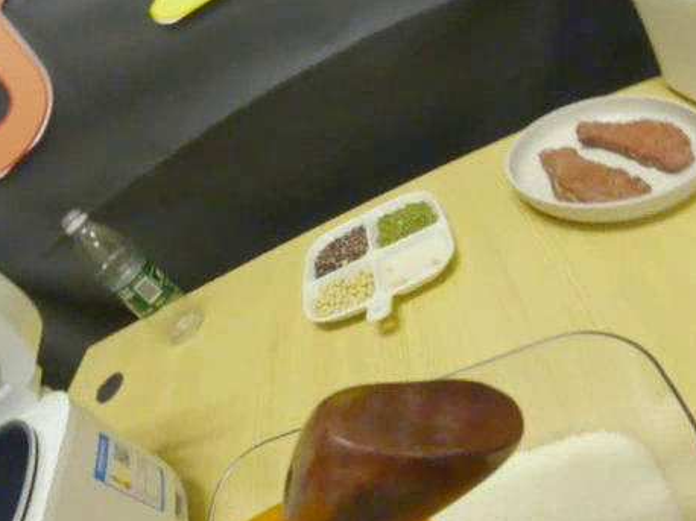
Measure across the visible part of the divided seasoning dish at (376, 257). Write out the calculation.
True span ≈ 17.2 cm
Opposite edges: (303, 298), (450, 229)
Span in pixels = √((450 − 303)² + (298 − 229)²) = 162 px
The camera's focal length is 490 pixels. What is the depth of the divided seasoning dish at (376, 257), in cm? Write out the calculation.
Depth = focal length × true span ÷ span in pixels = 490 × 17.2 ÷ 162 = 52.0 cm
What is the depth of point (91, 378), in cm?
71.1
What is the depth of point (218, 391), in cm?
49.6
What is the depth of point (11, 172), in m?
0.627
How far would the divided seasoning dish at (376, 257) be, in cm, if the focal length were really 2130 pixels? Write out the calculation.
Depth = focal length × true span ÷ span in pixels = 2130 × 17.2 ÷ 162 = 226.1 cm
